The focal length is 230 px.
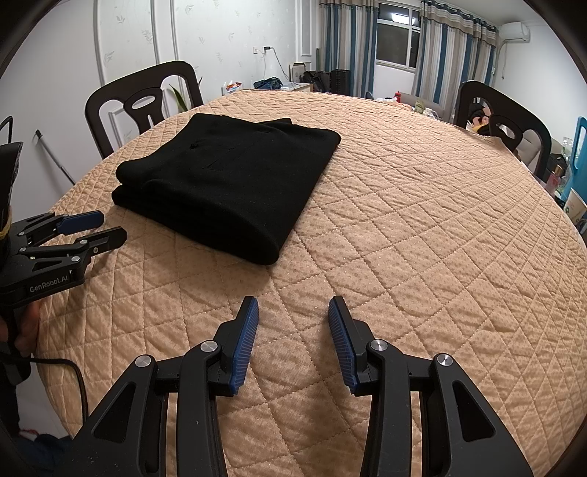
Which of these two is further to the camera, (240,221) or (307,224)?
(307,224)

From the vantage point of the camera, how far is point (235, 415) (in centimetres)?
8.6

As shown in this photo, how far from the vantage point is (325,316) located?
12.4 cm

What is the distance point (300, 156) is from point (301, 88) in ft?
9.35

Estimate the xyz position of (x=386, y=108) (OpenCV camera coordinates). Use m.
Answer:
(0.242, -0.349, 0.459)

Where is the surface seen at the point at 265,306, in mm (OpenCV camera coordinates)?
(-15, 35, 129)

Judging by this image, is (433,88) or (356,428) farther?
(433,88)

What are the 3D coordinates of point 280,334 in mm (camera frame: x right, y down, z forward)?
(-6, 48, 117)

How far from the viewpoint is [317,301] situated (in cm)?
13.1

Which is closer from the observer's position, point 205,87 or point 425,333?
point 425,333

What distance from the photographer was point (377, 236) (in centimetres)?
16.6

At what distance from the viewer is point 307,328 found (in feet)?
0.39

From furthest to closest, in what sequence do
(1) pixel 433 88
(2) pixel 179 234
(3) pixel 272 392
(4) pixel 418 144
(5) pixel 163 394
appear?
(1) pixel 433 88 → (4) pixel 418 144 → (2) pixel 179 234 → (3) pixel 272 392 → (5) pixel 163 394

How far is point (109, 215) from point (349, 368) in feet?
0.89

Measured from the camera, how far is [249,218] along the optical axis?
0.14 meters

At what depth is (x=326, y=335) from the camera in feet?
0.38

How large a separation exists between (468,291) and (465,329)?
33 mm

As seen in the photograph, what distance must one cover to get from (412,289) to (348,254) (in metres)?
0.05

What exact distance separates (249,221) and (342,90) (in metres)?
4.14

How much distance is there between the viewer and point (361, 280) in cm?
14.0

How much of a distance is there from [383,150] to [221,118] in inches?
8.90

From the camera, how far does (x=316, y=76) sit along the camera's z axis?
2835 mm

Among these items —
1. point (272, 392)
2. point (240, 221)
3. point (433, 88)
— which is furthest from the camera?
point (433, 88)
